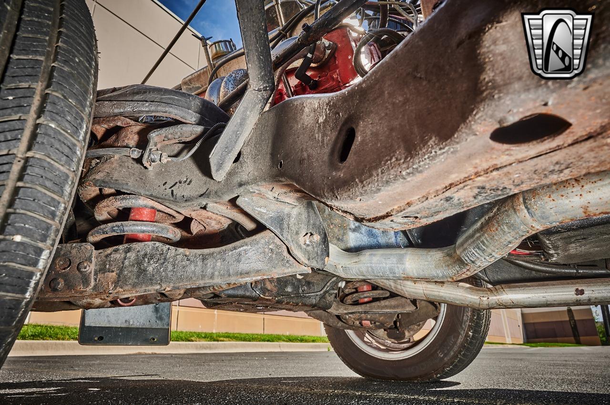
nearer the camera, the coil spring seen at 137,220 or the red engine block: coil spring
